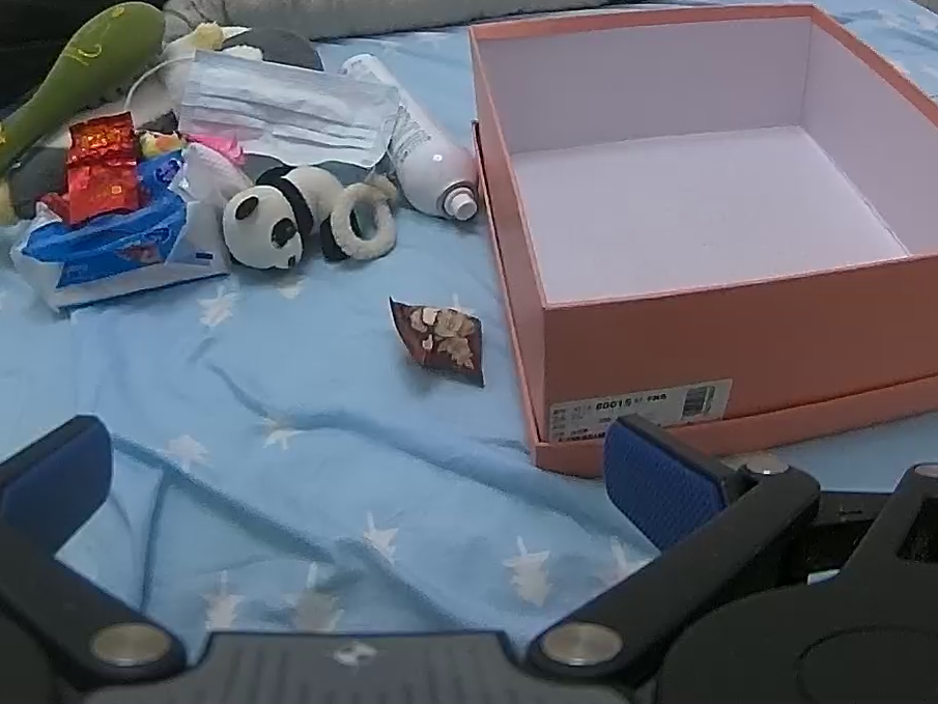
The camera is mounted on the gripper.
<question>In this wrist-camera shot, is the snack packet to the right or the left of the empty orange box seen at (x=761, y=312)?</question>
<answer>left</answer>
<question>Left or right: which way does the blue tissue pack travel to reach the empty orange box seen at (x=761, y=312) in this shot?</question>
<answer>right</answer>
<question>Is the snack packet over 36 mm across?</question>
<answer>yes</answer>
